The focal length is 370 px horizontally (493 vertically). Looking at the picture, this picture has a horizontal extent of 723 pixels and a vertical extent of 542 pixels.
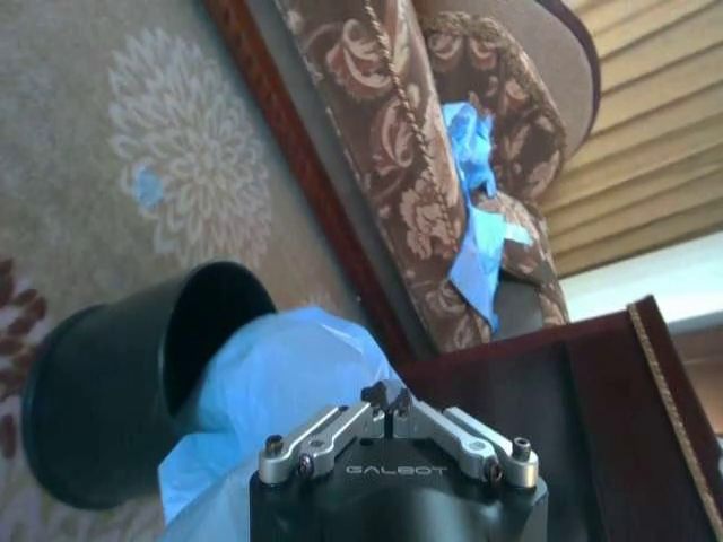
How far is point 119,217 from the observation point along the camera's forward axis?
63.3 cm

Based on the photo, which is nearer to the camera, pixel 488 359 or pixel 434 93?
pixel 488 359

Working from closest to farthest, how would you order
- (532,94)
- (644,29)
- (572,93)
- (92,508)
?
(92,508) < (532,94) < (572,93) < (644,29)

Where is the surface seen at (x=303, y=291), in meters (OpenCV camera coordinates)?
(-0.190, 0.040, 1.104)

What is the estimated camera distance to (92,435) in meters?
0.444

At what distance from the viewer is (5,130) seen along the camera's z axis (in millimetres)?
509

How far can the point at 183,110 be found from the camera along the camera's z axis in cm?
80.2

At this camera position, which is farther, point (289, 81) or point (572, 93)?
point (572, 93)

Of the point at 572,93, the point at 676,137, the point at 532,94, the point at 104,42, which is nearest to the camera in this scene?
the point at 104,42

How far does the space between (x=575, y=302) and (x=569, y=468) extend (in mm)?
2405

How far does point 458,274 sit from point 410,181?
0.941ft

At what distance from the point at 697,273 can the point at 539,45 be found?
5.593 feet

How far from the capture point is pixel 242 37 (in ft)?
2.717

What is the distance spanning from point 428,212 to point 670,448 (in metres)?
0.608

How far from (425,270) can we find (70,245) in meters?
0.809

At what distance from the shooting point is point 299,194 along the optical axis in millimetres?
1169

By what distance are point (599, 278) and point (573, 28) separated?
5.149 ft

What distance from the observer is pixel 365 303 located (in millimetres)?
1275

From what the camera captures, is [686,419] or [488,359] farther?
[488,359]

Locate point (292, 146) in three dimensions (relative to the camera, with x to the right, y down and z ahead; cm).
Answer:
(-19.7, -25.3, 96.8)

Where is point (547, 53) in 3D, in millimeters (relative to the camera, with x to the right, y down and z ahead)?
(815, -746, 1648)

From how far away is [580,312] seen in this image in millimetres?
2644

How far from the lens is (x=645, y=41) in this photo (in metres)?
2.192
